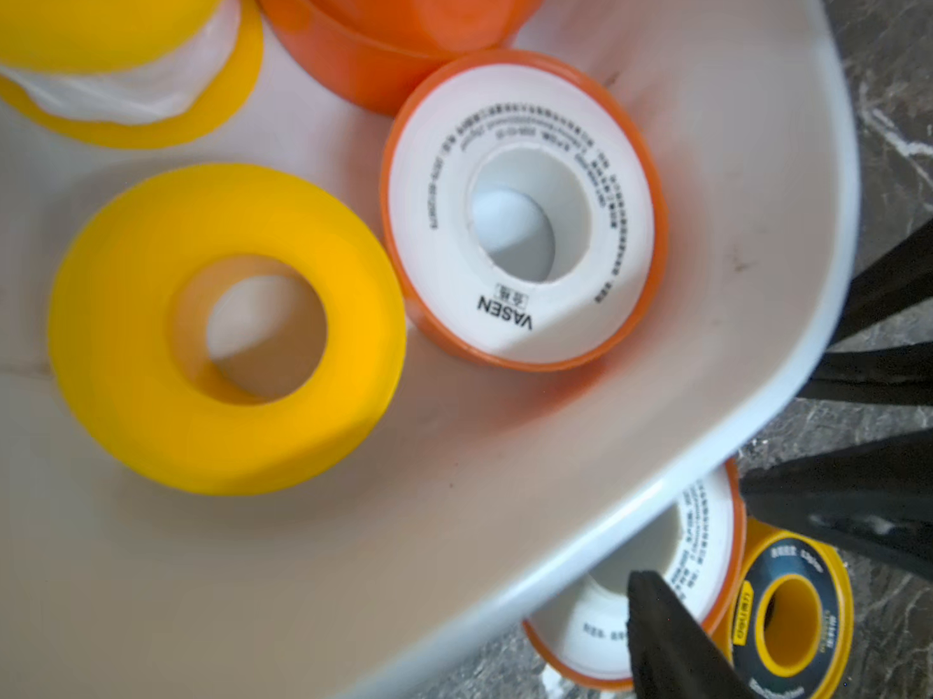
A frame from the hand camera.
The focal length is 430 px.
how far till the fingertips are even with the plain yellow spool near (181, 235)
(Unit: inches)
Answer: 0.6 in
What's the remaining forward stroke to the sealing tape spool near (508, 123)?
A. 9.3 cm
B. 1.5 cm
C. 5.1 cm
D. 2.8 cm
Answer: C. 5.1 cm
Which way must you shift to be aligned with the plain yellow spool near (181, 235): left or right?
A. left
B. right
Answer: A. left
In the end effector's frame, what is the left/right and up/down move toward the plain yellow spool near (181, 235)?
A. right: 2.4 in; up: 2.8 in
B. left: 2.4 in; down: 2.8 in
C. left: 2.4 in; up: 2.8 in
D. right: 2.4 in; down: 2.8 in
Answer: C. left: 2.4 in; up: 2.8 in
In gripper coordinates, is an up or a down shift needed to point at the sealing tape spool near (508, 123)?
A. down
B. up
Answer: B. up
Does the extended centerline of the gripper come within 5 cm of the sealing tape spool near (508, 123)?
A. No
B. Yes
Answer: A. No
